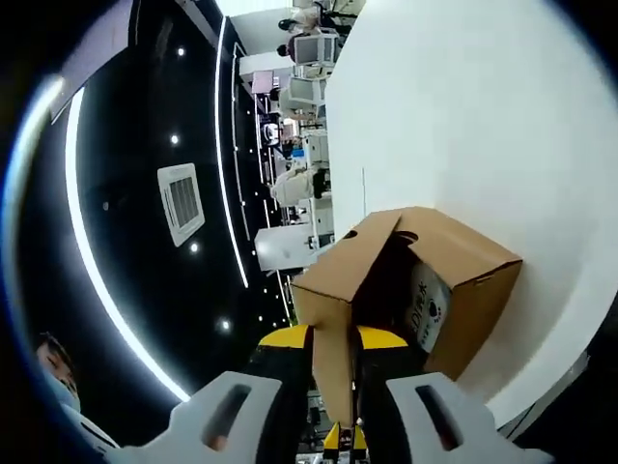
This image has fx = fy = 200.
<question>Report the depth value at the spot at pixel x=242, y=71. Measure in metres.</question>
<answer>around 4.292 m</answer>
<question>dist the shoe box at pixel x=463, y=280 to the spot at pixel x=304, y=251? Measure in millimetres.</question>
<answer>around 5871 mm</answer>
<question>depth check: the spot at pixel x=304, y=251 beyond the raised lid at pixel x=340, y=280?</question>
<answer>yes</answer>
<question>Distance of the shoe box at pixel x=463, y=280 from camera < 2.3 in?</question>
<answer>no</answer>
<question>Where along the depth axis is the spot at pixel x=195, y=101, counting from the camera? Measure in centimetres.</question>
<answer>around 250.2 cm</answer>
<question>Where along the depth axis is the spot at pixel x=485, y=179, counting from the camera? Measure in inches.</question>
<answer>around 5.7 in</answer>
